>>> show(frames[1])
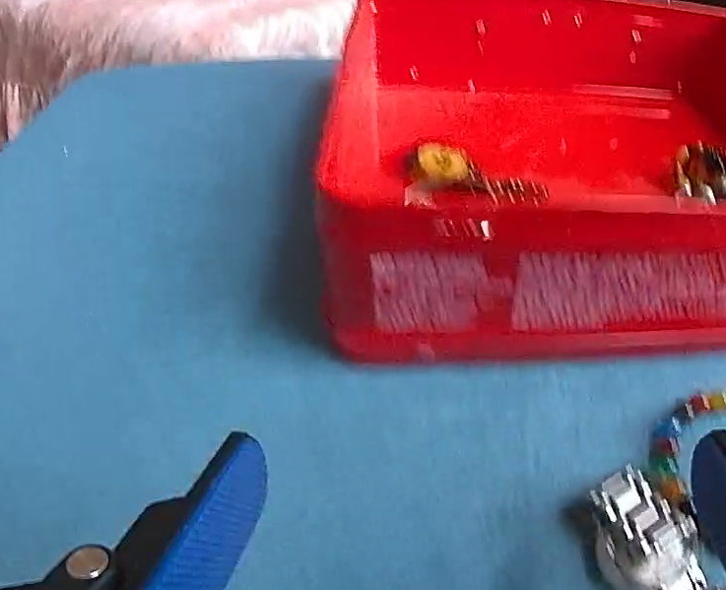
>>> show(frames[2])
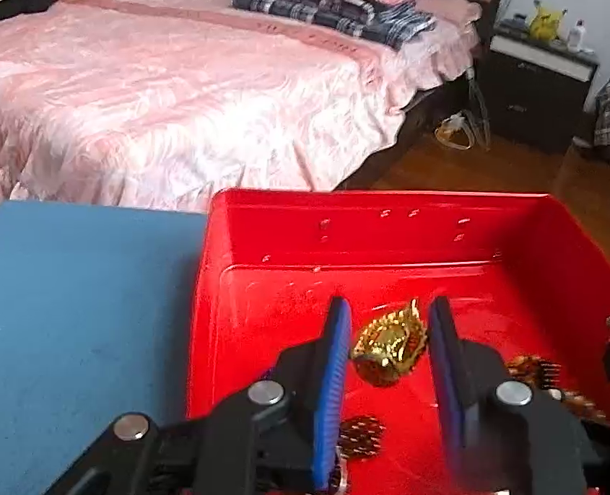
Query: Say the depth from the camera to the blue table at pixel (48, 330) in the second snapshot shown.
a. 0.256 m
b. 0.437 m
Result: a
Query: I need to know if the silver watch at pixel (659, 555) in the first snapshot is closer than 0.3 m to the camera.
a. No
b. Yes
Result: b
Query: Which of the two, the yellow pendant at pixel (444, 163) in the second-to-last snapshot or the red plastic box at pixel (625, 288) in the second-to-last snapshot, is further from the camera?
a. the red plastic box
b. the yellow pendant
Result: b
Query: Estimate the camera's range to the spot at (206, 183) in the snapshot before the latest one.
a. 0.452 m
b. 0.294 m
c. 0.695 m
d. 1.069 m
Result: b
